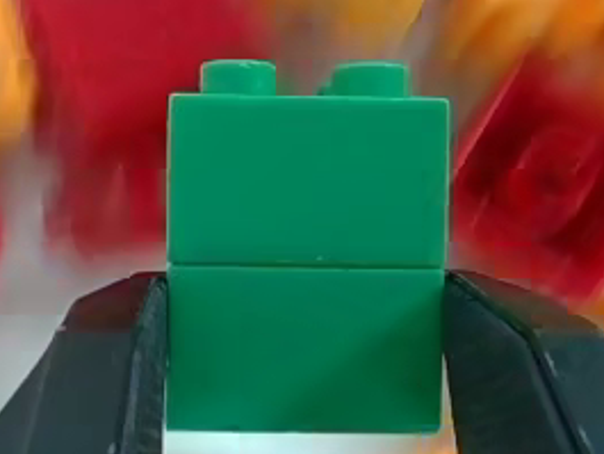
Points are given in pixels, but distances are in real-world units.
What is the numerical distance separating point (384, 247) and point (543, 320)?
21 mm

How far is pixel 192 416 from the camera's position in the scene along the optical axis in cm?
9.8

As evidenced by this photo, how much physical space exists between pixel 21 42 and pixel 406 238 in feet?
0.276

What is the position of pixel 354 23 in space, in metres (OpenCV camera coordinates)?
(0.009, -0.034, 0.153)

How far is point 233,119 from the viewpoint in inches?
3.82

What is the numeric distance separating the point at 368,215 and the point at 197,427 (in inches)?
1.18

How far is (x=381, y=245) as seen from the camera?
97 millimetres

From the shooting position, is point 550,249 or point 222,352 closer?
point 222,352

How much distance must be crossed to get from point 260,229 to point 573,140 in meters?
0.075

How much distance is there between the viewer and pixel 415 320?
3.84 inches

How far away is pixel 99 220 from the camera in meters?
0.142

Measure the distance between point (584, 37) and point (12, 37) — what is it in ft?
0.314

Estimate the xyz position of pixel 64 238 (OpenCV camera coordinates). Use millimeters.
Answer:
(-39, 2, 147)

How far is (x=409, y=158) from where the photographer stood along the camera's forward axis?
0.098m

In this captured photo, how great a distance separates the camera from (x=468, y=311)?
91 mm

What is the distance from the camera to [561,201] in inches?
5.91

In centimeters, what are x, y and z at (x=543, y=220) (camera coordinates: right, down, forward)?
(3.9, -0.1, 15.0)

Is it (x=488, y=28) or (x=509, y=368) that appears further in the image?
(x=488, y=28)

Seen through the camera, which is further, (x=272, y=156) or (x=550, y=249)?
(x=550, y=249)

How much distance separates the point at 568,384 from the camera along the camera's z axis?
0.236 ft

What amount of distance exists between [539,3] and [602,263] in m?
0.042
